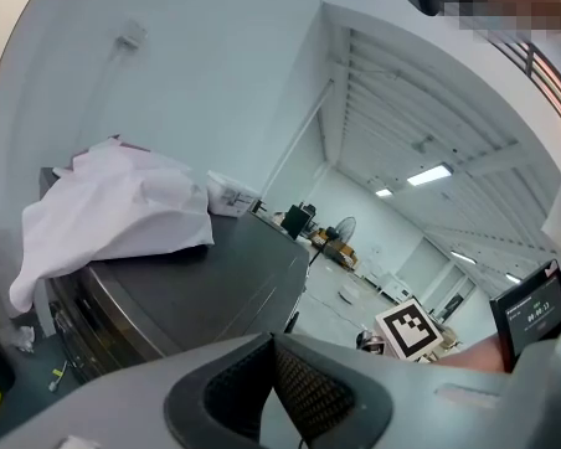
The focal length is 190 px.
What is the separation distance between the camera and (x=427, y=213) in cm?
434.1

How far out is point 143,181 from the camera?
0.694 ft

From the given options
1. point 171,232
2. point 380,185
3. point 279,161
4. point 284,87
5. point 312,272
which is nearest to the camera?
point 171,232

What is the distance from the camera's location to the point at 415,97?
5.303ft

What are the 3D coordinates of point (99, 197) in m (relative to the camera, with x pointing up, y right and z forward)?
(0.038, -0.214, 0.170)

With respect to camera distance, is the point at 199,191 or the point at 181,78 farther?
the point at 181,78

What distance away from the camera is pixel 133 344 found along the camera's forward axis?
0.404 feet

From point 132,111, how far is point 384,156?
13.261ft

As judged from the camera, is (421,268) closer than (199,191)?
No

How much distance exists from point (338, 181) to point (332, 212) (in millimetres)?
948

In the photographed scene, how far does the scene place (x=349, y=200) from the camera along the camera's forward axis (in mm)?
5508

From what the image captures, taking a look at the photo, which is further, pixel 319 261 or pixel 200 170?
pixel 319 261

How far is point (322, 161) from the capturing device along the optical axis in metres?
5.290

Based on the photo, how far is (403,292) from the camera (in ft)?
17.343

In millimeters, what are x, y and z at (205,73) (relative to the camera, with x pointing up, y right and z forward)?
(743, -349, 755)

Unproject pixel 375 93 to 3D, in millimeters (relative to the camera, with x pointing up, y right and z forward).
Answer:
(1646, 1183, 2006)

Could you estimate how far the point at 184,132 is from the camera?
0.871 meters

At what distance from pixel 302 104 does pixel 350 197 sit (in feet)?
13.562

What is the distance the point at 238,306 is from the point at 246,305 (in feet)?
0.045

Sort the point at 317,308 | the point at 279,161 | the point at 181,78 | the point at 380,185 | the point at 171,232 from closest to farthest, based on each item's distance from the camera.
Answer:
the point at 171,232, the point at 181,78, the point at 279,161, the point at 317,308, the point at 380,185

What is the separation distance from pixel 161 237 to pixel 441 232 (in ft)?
20.178

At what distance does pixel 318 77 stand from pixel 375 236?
4769 millimetres

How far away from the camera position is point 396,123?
2.281 metres
